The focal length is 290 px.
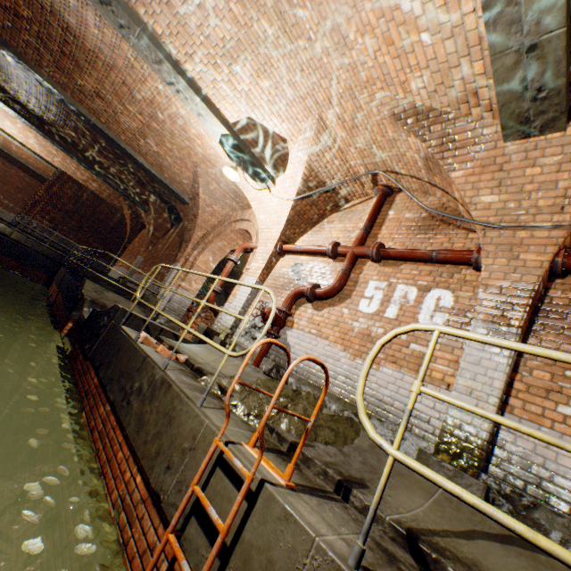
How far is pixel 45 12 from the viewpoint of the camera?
6008 mm

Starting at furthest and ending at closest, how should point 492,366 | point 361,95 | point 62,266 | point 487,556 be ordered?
1. point 62,266
2. point 361,95
3. point 492,366
4. point 487,556

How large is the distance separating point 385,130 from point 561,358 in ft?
14.3

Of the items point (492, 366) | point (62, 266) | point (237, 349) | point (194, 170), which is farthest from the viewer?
point (62, 266)

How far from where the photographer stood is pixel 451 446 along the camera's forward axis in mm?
3031

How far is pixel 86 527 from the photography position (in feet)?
7.78

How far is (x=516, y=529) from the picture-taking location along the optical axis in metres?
1.13

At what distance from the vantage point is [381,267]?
16.6 ft

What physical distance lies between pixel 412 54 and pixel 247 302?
17.2ft

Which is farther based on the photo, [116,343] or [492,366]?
[116,343]

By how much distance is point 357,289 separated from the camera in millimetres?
5129

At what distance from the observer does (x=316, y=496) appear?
2021 millimetres

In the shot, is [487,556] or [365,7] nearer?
[487,556]

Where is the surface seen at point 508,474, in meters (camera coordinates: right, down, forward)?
(2.19, 1.85, 2.80)

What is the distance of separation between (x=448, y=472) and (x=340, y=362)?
1977 millimetres

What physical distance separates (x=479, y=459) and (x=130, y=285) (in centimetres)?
1432

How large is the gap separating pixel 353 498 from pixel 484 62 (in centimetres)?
443

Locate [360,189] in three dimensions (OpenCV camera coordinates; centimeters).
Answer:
(163, -207, 616)

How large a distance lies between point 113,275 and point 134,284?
4415 mm

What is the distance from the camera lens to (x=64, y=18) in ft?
19.3

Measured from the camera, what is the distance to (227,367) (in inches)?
205

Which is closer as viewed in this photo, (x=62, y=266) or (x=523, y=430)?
(x=523, y=430)

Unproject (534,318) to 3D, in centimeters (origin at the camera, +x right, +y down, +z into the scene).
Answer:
(290, 38, 332)
